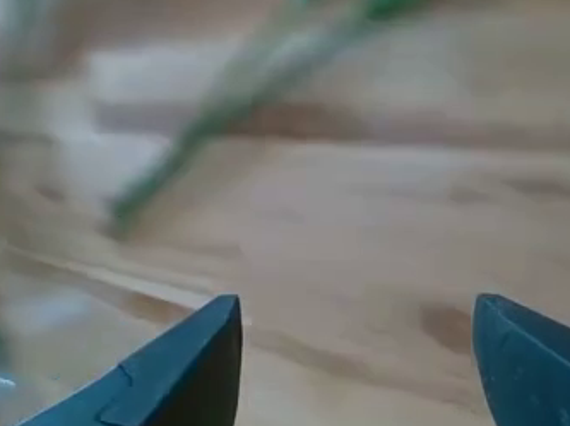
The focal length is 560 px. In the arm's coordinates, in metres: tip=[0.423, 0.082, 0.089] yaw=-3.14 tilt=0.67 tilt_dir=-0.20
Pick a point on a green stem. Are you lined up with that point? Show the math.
Green stem: pixel (271, 69)
Spot straight below the gripper: (528, 226)
Gap right in the image: about -0.111 m
Gap up in the image: about 0.051 m
Image right, in the arm's axes = (cos(yaw), sin(yaw)) = (cos(-3.14), sin(-3.14)) = (-1.000, -0.002)
Image up, in the arm's axes = (-sin(yaw), cos(yaw)) = (0.002, -1.000)
Move = gap right * image right + gap up * image up = -0.111 * (-1.000, -0.002) + 0.051 * (0.002, -1.000) = (0.111, -0.051) m
Goal = tip + move = (0.423, 0.082) + (0.111, -0.051) = (0.534, 0.031) m
Distance to move = sqrt(0.111^2 + (-0.051)^2) = 0.122 m
Lined up (within 0.02 m)? 0.122 >= 0.02, so no
